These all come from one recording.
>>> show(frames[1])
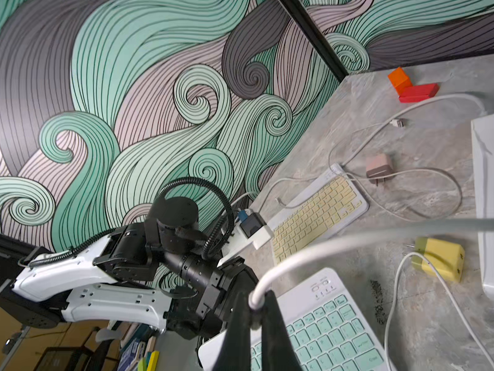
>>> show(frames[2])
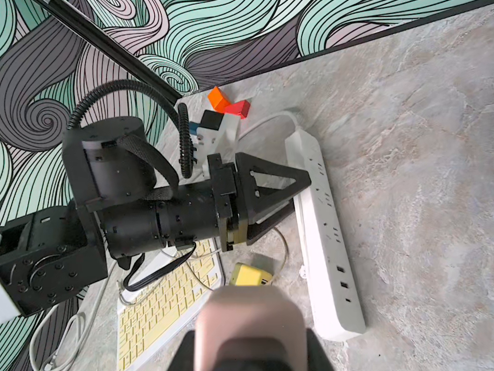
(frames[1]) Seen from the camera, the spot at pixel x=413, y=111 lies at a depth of 16.0 inches.
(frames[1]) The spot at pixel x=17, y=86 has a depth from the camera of 21.1 inches.
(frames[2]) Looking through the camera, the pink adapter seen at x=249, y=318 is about 3.0 inches away.
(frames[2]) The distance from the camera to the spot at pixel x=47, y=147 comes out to 27.6 inches.
